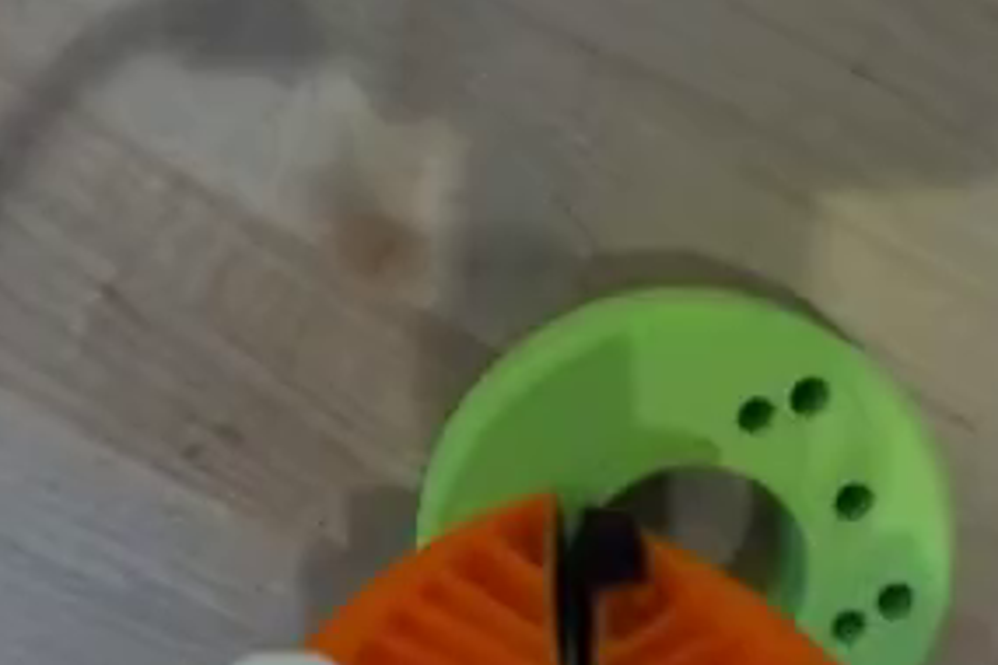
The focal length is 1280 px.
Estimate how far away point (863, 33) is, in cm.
19.9
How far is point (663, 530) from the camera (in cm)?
20.3
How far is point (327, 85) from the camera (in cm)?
19.5
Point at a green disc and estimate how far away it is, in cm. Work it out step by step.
Pixel: (828, 481)
Edge pixels: (472, 385), (949, 527)
Apparent size = √((949 - 472)² + (527 - 385)²) = 498 px
Actual size ≈ 7.6 cm
Distance from the camera = focal length · actual size / apparent size = 1280 · 7.6 / 498 = 19.5 cm
